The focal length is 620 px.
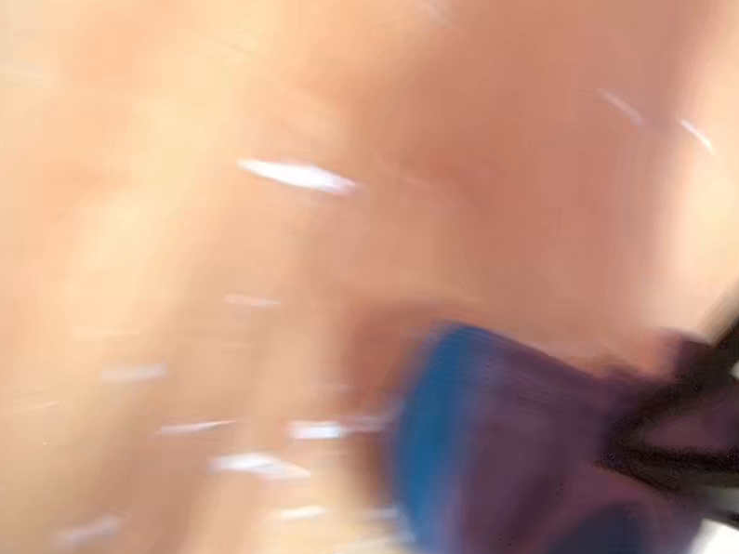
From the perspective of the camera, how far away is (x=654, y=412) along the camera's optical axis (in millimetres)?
202

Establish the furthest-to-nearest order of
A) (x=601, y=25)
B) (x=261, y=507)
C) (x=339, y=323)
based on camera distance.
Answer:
(x=601, y=25) > (x=339, y=323) > (x=261, y=507)

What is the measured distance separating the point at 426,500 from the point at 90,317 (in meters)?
0.131

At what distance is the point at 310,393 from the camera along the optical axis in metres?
0.219

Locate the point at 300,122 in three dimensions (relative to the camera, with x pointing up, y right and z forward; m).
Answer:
(0.055, -0.027, 0.254)

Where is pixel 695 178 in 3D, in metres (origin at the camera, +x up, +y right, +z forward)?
(0.036, 0.135, 0.270)

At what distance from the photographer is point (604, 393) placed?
0.229m

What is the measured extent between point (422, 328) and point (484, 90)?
3.94 inches

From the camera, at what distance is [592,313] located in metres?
0.244

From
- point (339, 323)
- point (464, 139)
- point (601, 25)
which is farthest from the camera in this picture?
point (601, 25)

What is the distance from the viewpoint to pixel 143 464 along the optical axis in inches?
8.02

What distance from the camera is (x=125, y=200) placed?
0.233m

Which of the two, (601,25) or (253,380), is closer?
(253,380)

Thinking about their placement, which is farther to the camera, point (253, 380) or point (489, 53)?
point (489, 53)

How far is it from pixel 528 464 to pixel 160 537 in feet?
0.415

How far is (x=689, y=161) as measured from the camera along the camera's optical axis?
27.2 centimetres

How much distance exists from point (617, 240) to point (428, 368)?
0.096 metres

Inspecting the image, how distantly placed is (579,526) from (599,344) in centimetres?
7.0

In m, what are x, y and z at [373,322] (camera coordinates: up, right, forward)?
(-0.017, 0.001, 0.231)

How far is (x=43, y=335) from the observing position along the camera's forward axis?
0.700ft

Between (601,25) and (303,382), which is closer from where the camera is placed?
(303,382)

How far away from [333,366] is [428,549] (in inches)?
2.68

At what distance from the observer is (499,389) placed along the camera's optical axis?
0.713 feet
